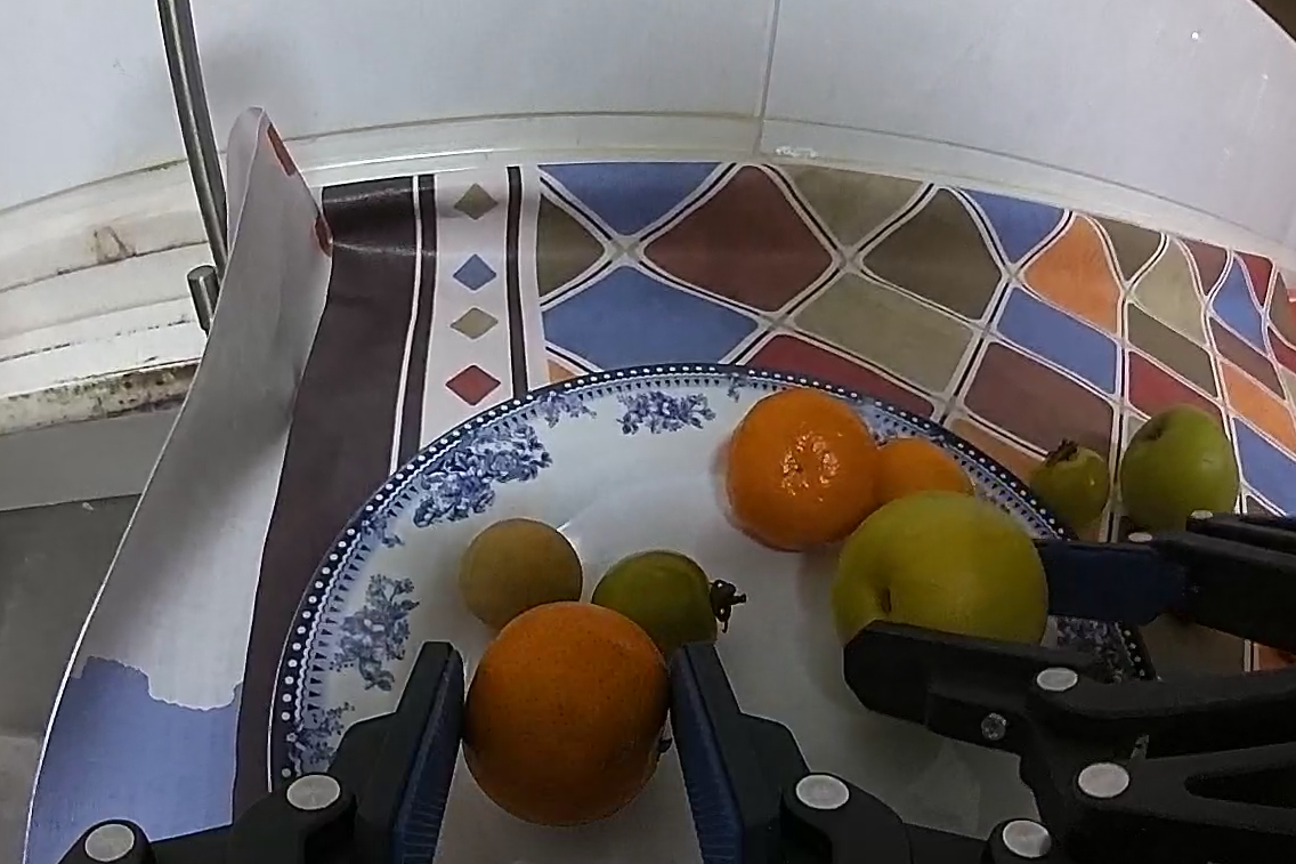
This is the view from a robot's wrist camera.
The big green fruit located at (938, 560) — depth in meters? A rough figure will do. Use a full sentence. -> From the viewpoint of this photo, the big green fruit located at (938, 560) is 0.13 m away.
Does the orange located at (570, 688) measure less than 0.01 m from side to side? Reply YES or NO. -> NO
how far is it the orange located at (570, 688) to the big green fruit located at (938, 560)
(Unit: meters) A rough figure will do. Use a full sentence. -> The real-world distance between the orange located at (570, 688) and the big green fruit located at (938, 560) is approximately 0.08 m.
